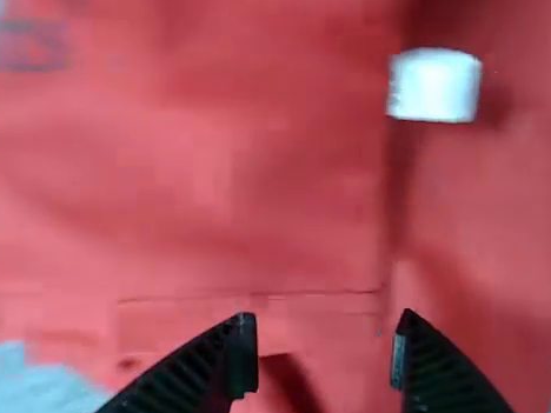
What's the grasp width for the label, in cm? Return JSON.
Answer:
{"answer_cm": 2.4}
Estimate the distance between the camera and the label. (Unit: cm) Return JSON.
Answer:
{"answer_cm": 14.8}
